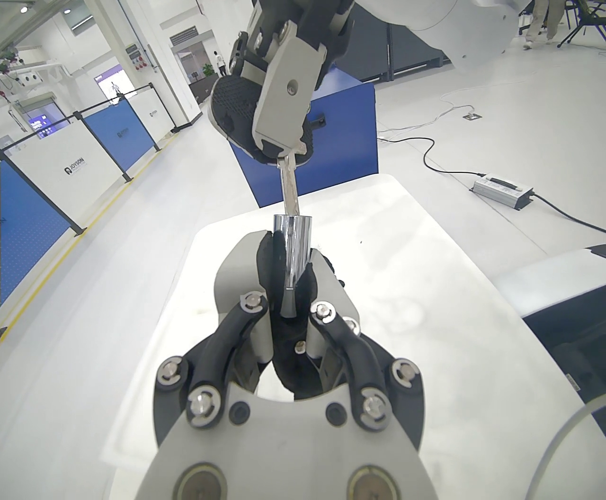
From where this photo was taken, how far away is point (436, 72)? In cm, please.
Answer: 315 cm.
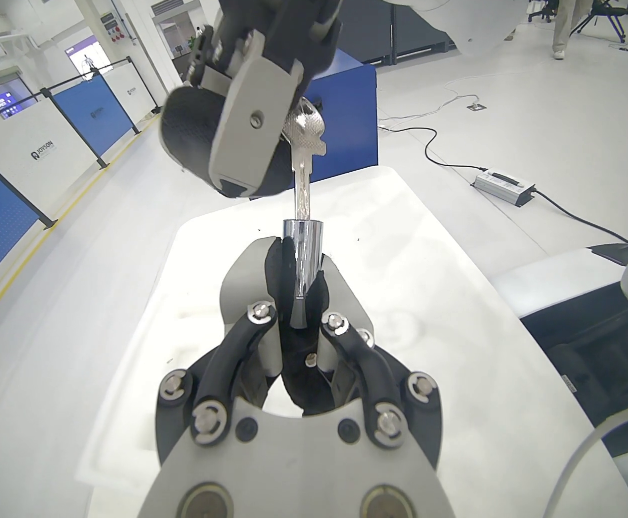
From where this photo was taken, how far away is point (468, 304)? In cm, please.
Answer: 34 cm.
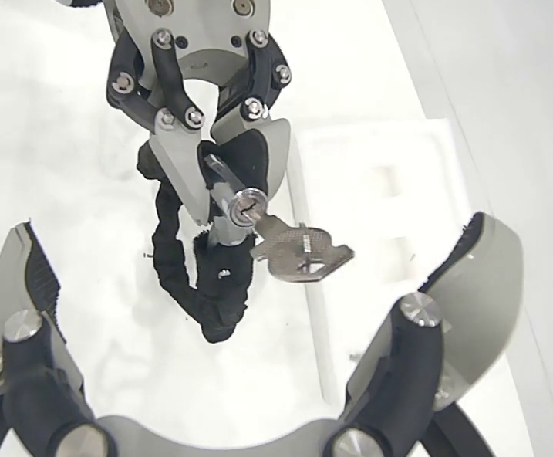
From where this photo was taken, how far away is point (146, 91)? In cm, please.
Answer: 15 cm.
